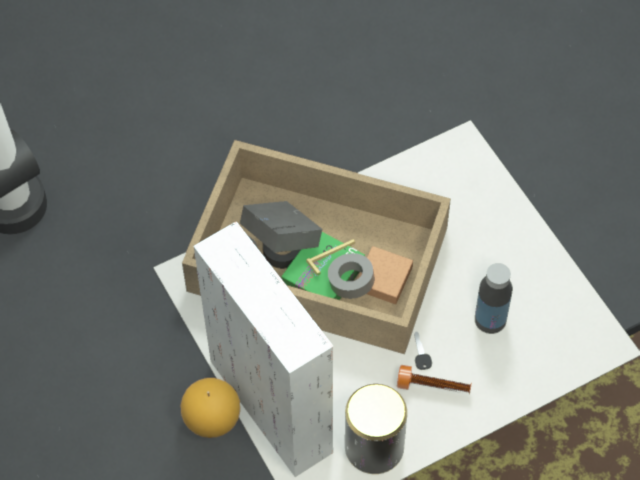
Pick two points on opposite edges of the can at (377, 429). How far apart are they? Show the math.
Actual size: about 7.1 cm
Edge pixels: (345, 429), (405, 429)
Apparent size = 405 - 345 = 60 px
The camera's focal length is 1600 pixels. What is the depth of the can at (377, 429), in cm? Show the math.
Depth = focal length * actual size / apparent size = 1600 * 7.1 / 60 = 189.3 cm
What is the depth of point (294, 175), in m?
2.145
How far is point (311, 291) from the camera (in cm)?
206.7
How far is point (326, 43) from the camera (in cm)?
232.0
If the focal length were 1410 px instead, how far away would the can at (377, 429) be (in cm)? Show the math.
Depth = focal length * actual size / apparent size = 1410 * 7.1 / 60 = 166.8 cm
